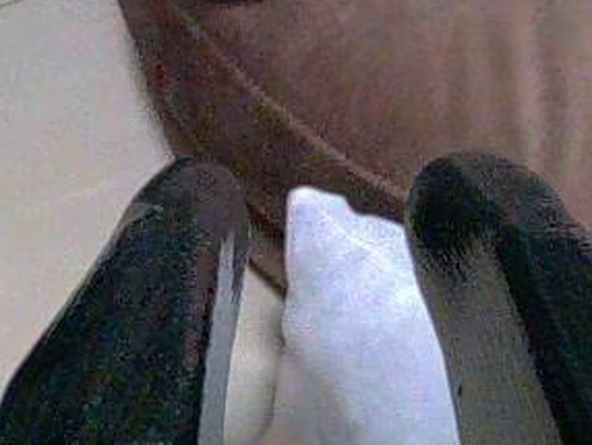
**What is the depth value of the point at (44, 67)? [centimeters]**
88 cm

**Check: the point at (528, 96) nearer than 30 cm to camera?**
no

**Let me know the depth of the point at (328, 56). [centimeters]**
46 cm

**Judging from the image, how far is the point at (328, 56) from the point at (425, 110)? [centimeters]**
6 cm

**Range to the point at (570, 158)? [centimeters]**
43 cm

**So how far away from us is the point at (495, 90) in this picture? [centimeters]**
44 cm

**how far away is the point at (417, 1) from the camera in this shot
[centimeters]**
46 cm

